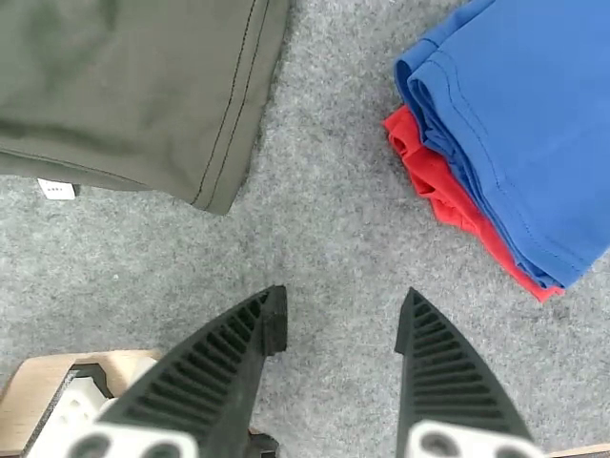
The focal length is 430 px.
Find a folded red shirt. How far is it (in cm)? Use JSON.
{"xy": [429, 176], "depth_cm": 23.4}
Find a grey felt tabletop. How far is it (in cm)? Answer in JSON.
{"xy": [324, 211], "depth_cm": 24.1}
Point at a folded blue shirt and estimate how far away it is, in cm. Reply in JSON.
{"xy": [534, 125], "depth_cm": 22.4}
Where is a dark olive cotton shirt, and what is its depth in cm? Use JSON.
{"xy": [125, 86], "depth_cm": 21.8}
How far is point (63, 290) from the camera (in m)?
0.23
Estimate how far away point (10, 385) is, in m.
0.23
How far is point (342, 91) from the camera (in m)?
0.24
